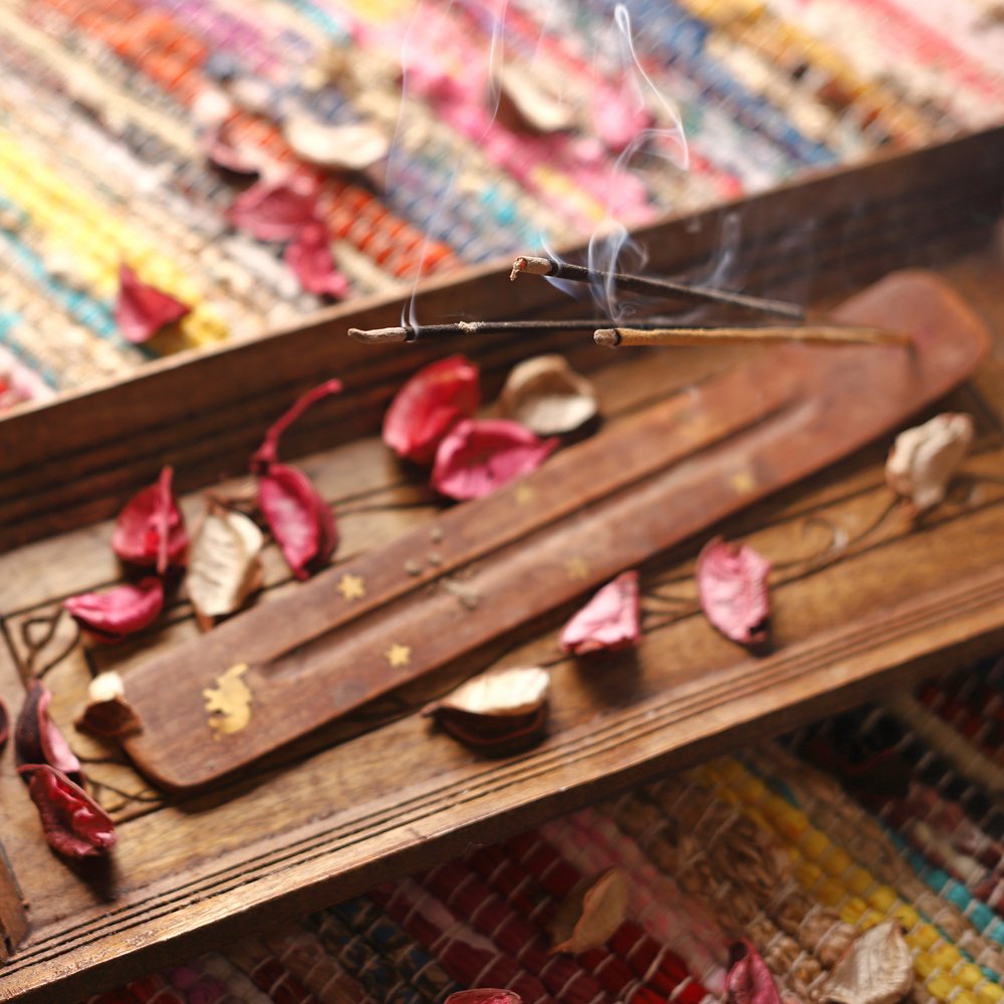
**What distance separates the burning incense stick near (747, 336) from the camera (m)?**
Roughly 0.399 m.

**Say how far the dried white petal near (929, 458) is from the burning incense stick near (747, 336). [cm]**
Around 6.3 cm, point to point.

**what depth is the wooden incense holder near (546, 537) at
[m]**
Roughly 0.415 m from the viewpoint.

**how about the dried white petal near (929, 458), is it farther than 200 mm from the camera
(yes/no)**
yes

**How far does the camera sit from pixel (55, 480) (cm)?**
Somewhere near 40.9 cm.

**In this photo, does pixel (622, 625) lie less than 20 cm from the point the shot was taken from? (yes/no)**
no

